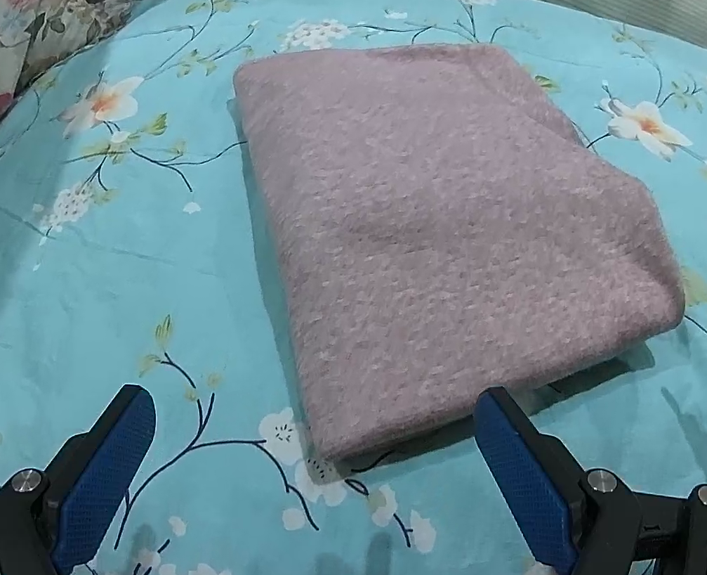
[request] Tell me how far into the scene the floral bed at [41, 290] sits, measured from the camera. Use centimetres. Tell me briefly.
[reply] I'd say 24.3 centimetres.
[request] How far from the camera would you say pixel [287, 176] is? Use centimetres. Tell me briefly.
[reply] 24.9 centimetres.
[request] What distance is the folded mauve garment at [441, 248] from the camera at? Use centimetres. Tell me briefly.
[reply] Estimated at 22.1 centimetres.
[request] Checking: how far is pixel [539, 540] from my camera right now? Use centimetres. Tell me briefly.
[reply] It's about 7.6 centimetres away.
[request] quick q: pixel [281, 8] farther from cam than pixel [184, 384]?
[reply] yes
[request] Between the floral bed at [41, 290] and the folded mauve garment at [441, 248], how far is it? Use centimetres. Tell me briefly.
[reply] Around 26.2 centimetres, point to point.
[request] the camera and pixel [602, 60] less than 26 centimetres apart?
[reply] no
